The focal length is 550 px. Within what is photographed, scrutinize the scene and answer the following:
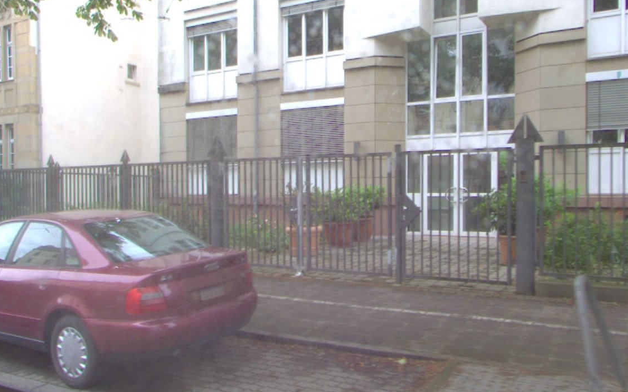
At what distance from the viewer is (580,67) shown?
12.4 metres

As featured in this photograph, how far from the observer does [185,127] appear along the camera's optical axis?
1840 centimetres

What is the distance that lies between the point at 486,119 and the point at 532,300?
7726 mm

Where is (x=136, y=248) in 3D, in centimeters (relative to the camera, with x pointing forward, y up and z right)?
(531, -49, -172)

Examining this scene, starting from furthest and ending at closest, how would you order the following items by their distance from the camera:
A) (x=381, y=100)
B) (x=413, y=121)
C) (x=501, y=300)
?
(x=413, y=121), (x=381, y=100), (x=501, y=300)

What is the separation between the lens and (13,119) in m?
23.3

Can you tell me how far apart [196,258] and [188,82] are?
14.6 m

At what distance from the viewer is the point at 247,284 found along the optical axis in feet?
17.3

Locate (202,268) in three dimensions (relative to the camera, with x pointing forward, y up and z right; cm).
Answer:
(471, -60, -96)

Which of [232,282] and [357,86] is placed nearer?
[232,282]

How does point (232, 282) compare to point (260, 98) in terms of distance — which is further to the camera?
point (260, 98)

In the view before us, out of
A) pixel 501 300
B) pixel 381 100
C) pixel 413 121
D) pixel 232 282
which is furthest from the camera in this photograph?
pixel 413 121

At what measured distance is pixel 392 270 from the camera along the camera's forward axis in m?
8.44

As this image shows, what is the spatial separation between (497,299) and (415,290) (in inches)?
48.5

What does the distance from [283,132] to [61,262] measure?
39.3 ft

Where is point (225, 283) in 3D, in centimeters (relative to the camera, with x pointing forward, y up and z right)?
(500, -77, -81)

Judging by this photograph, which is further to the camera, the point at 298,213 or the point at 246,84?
the point at 246,84

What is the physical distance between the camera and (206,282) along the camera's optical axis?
15.7 feet

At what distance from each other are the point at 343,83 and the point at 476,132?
155 inches

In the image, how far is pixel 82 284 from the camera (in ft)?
14.9

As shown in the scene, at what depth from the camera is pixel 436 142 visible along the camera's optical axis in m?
14.7

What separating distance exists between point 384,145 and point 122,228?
9812mm

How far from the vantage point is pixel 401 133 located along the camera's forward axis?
15.0 m
